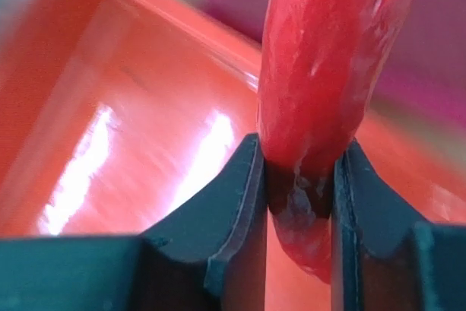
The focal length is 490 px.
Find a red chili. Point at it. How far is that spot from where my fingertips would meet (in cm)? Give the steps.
Where the fingertips would meet: pixel (294, 148), depth ≈ 14.9 cm
Red chili: pixel (337, 14), depth ≈ 9.0 cm
Forward = object depth − fingertip depth = 9.0 − 14.9 = -5.9 cm
Right of the fingertips ≈ 0.8 cm
Down from the fingertips ≈ -3.1 cm
Distance = √(forward² + right² + down²) = √((-5.9)² + 0.8² + (-3.1)²) = 6.7 cm
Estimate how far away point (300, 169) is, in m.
0.12
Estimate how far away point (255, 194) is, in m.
0.11
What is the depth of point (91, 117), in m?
0.38
